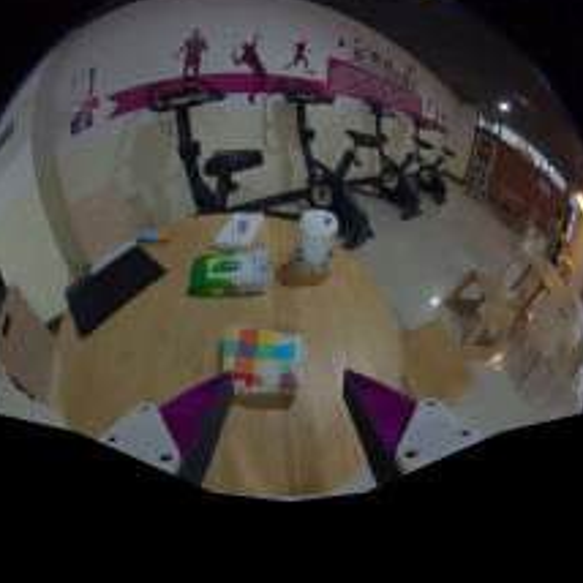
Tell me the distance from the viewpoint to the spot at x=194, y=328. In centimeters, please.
48.2 cm.
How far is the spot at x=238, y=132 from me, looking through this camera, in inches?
71.1 in.
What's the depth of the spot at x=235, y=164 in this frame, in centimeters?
94.7 cm.
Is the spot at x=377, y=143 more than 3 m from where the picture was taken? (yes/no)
No.
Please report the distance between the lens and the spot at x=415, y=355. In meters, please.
0.849 m.
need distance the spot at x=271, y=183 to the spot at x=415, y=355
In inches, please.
89.5 in.
